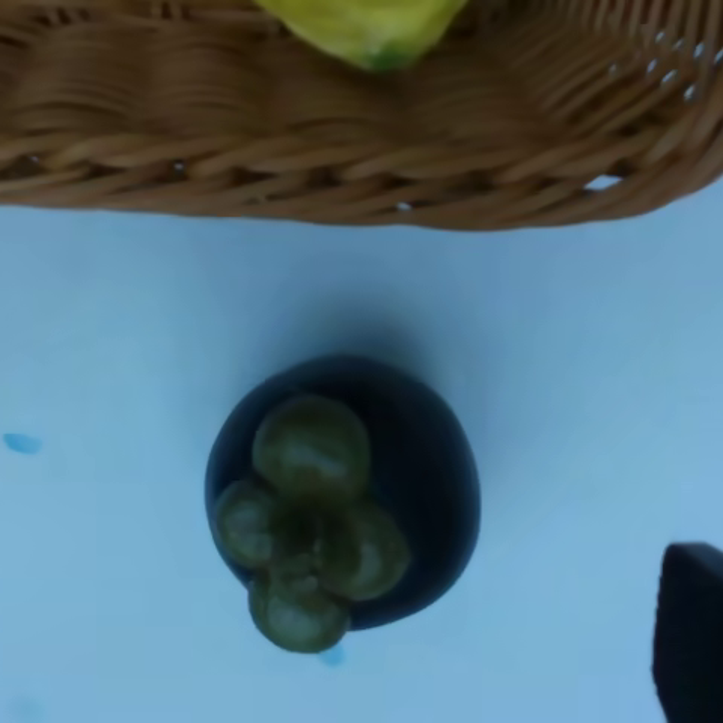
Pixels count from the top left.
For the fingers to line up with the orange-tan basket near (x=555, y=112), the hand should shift 4 centimetres to the right.
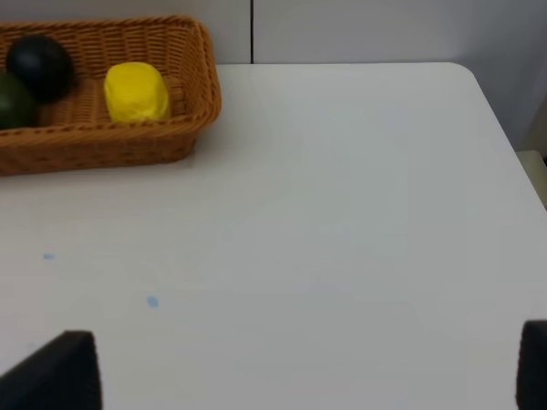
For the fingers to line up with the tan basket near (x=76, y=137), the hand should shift 18 centimetres to the left.
